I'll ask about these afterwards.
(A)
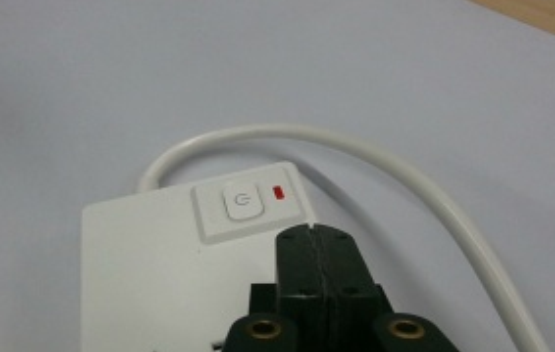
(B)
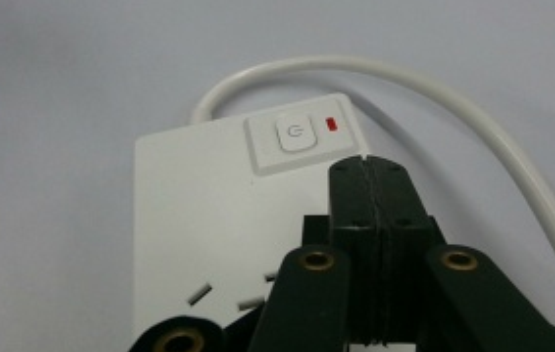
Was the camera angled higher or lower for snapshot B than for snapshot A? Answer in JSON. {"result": "lower"}
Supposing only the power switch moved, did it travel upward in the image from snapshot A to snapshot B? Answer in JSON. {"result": "yes"}
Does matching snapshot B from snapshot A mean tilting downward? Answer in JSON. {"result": "yes"}
